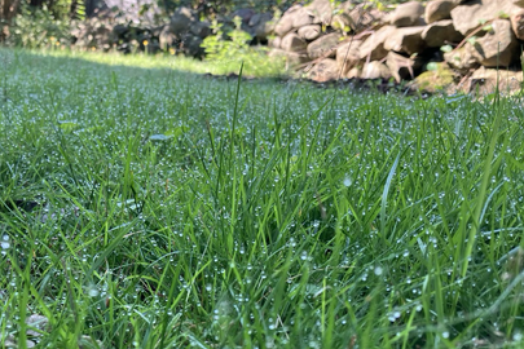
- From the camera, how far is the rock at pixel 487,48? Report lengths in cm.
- 323.7 cm
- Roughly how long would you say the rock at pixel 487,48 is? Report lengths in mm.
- 350 mm
